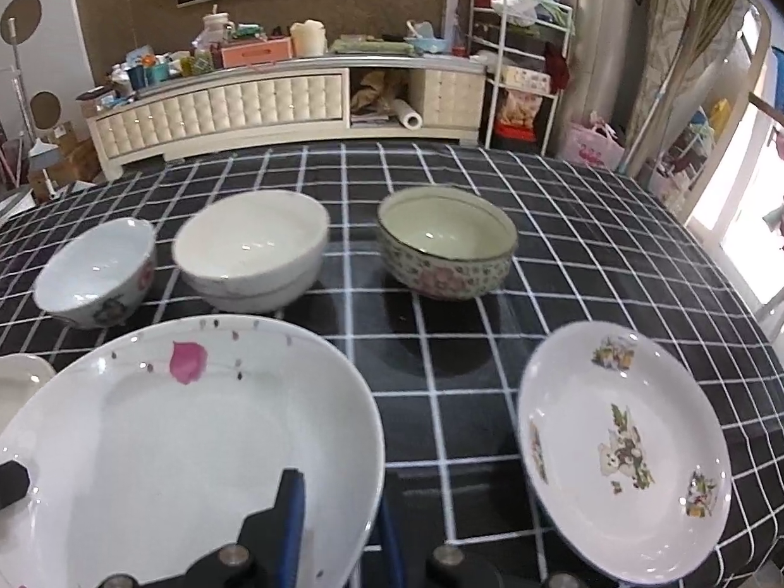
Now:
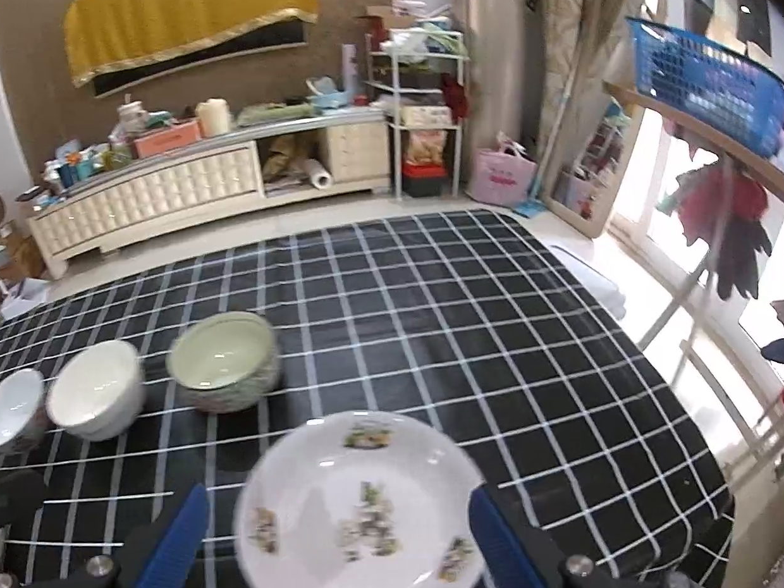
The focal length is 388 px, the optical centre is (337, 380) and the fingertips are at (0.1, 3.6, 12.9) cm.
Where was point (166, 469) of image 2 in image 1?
[358, 361]
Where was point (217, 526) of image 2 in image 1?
[448, 444]
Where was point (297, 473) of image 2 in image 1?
[552, 383]
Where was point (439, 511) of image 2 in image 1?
[677, 446]
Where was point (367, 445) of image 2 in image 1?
[611, 364]
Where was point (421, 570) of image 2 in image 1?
[671, 506]
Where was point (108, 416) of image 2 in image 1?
[280, 277]
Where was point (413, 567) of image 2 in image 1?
[666, 502]
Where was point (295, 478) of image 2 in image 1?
[551, 389]
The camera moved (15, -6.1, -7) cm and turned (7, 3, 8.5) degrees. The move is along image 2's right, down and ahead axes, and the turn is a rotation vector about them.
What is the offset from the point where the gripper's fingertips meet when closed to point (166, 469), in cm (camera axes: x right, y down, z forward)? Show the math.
Same point in image 1: (358, 361)
Lens distortion: too large to triangulate
Depth by eye ≈ 30.9 cm
Right of the camera ≈ -14.9 cm
Down from the camera ≈ 7.8 cm
Offset = (right, down, depth) - fingertips = (-14.9, 7.8, 30.9) - (0.1, 3.6, 12.9) = (-15.0, 4.2, 18.0) cm
Would the fingertips close on that exact spot? no
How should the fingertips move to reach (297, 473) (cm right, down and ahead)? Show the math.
Same point in image 1: (552, 383)
Lens distortion: too large to triangulate
Depth by eye ≈ 28.2 cm
Right of the camera ≈ -3.0 cm
Down from the camera ≈ 6.9 cm
Offset = (right, down, depth) - fingertips = (-3.0, 6.9, 28.2) - (0.1, 3.6, 12.9) = (-3.1, 3.3, 15.3) cm
Would the fingertips close on that exact spot? no
